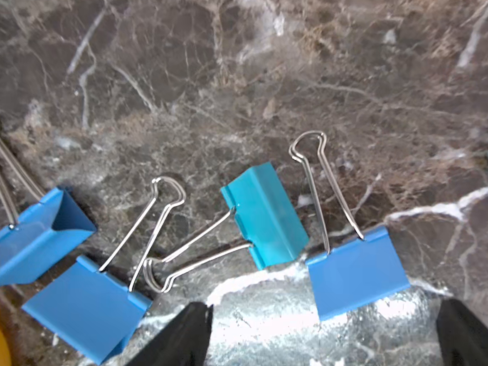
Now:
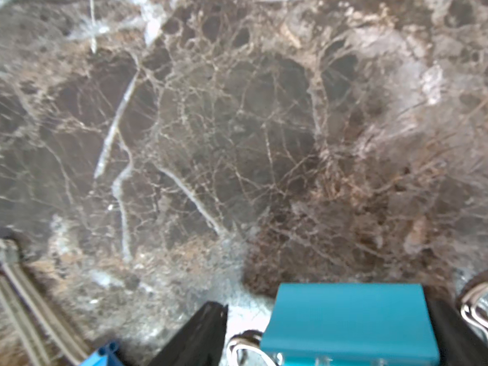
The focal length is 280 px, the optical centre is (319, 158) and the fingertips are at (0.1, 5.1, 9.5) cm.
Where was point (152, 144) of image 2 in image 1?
[111, 52]
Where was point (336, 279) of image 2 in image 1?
[223, 136]
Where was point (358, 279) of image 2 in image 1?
[236, 135]
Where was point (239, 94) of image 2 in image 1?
[170, 24]
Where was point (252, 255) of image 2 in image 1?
[172, 122]
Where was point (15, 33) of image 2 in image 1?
out of view
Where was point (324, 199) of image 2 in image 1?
[218, 87]
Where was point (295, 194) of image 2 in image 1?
[201, 84]
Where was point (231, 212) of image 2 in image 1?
[160, 95]
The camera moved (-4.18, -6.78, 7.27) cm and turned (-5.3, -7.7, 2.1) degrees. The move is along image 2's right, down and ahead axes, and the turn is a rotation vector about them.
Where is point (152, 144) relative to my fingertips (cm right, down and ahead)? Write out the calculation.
Same point in image 1: (111, 52)
Lens distortion: small, but non-square pixels can throw off triangulation
Depth by eye ≈ 10.9 cm
Right of the camera = (x - centre x) * depth / focal length = (152 - 319) * 10.9 / 280 = -6.5 cm
Down from the camera = (y - centre y) * depth / focal length = (144 - 158) * 10.9 / 280 = -0.5 cm
Offset = (right, down, depth) - fingertips = (-6.5, -0.5, 10.9) - (0.1, 5.1, 9.5) = (-6.6, -5.6, 1.4) cm
Between the fingers? no
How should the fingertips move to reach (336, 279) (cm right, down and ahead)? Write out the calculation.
Same point in image 1: (223, 136)
Lens distortion: small
Corrected for the turn = (223, 136) rotated by (5.3, 7.7, -2.1) degrees = (261, 114)
Disparity in y = 114 - 279 = -165 px
Pixels from centre = 114 - 158 = -44 px
Depth = (focal length * move down - pixels from centre * move ahead) / disparity = (280 * (-6.78) - (-44) * 7.27) / (-165) = (-1898.4 - (-319.88)) / (-165) = -1578.52 / (-165) = 9.6 cm
Right of the camera ≈ 0.6 cm
Down from the camera ≈ 3.9 cm
Offset = (right, down, depth) - fingertips = (0.6, 3.9, 9.6) - (0.1, 5.1, 9.5) = (0.5, -1.2, 0.1) cm
Between the fingers? maybe
